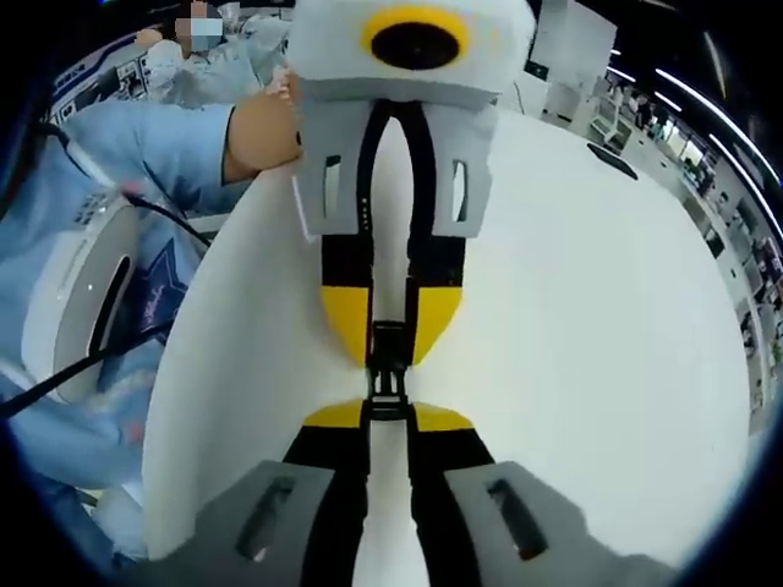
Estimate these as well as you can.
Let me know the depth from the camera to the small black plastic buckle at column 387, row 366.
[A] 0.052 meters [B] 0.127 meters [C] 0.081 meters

[B]

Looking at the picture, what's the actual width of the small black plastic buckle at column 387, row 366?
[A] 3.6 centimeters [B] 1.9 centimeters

[B]

